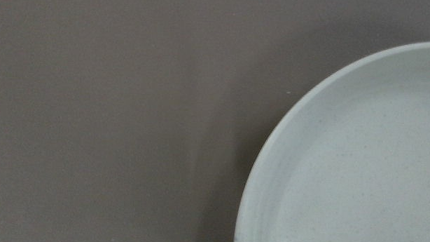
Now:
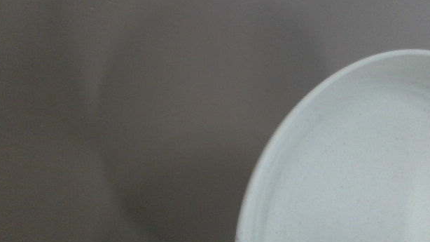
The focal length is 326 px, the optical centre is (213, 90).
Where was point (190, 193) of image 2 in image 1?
out of view
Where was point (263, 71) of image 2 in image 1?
out of view
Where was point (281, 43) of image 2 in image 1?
out of view
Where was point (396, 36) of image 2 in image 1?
out of view
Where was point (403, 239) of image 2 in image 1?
out of view
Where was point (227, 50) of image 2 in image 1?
out of view
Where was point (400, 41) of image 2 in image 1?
out of view
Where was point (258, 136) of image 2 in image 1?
out of view
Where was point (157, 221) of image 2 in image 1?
out of view
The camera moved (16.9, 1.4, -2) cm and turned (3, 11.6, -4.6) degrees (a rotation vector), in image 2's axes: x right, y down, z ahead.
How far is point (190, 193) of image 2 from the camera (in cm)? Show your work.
In image 1: out of view, so can't triangulate
Depth by eye ≈ 24.8 cm
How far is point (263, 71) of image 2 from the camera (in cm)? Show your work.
In image 1: out of view, so can't triangulate
Depth by eye ≈ 27.1 cm
